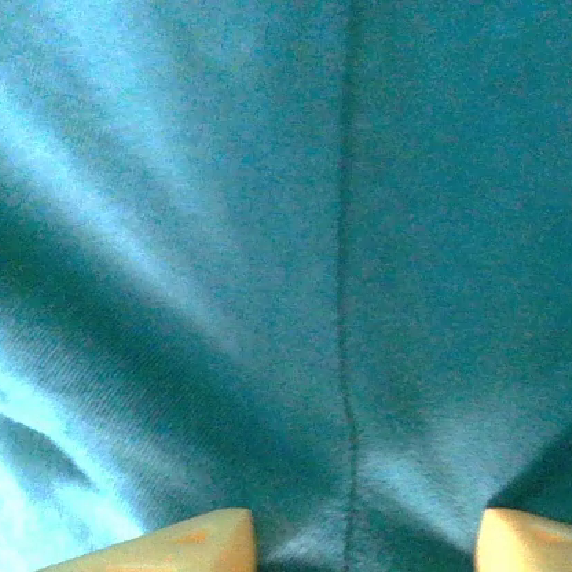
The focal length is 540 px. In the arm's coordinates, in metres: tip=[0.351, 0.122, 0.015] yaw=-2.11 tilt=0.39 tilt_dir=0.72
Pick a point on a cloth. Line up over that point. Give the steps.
Cloth: pixel (360, 271)
Going straight down, the gripper lands at: (368, 535)
Error right in the image ≈ -0.003 m
Error up in the image ≈ 0.046 m
Image right, in the arm's axes = (cos(yaw), sin(yaw)) = (cos(-2.11), sin(-2.11)) = (-0.513, -0.858)
Image up, in the arm's axes = (-sin(yaw), cos(yaw)) = (0.858, -0.513)
Move = error right × image right + error up × image up = -0.003 × (-0.513, -0.858) + 0.046 × (0.858, -0.513) = (0.041, -0.021) m
Goal = tip + move = (0.351, 0.122) + (0.041, -0.021) = (0.392, 0.101) m
Length of the move = √(0.041² + (-0.021)²) = 0.046 m
Already lined up (within 0.02 m)? 0.046 ≥ 0.02, so no
